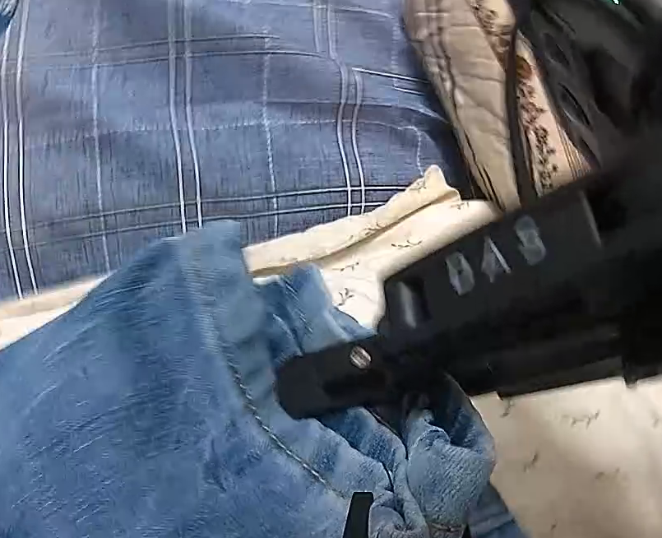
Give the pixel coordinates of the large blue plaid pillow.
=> x=110, y=102
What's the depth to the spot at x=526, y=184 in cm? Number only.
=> 42.8
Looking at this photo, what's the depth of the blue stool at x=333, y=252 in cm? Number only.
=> No blue stool visible
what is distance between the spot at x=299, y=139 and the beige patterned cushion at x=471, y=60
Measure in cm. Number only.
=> 17.2
